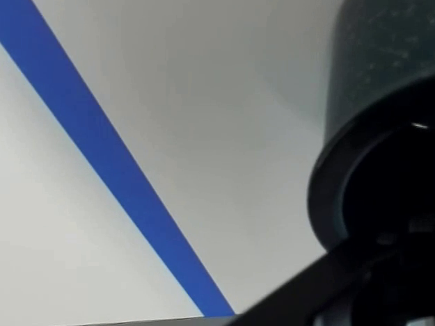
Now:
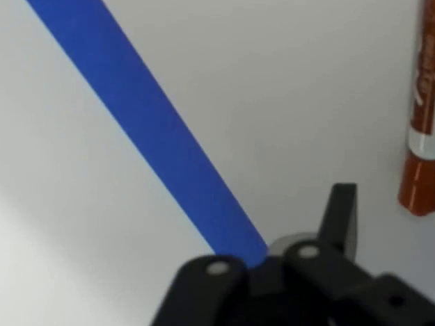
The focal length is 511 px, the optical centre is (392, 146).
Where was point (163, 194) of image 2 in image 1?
out of view
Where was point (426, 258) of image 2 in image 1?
[198, 0]
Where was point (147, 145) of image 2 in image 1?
out of view
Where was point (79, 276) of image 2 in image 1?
out of view
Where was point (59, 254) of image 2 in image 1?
out of view
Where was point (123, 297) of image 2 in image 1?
out of view
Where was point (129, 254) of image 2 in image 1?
out of view
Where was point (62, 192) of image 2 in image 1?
out of view
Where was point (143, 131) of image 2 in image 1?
out of view
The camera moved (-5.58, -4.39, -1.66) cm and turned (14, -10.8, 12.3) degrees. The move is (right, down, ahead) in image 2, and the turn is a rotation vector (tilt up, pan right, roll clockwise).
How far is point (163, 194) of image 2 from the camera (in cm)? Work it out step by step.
In image 1: out of view, so can't triangulate
Estimated depth ≈ 21.1 cm
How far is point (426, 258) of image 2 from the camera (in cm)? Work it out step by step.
In image 1: (198, 0)
Lens distortion: small
With the camera's turn undone = (198, 0) rotated by (-14, 10.8, -12.3) degrees = (294, 163)
Shift in x = 294 − 426 = -132 px
Pixels from centre = 294 − 392 = -98 px
Depth = (focal length × move right − pixels from centre × move ahead) ÷ shift = (511 × (-5.58) − (-98) × (-1.66)) ÷ (-132) = (-2851.38 − 162.68) ÷ (-132) = -3014.06 ÷ (-132) = 22.8 cm
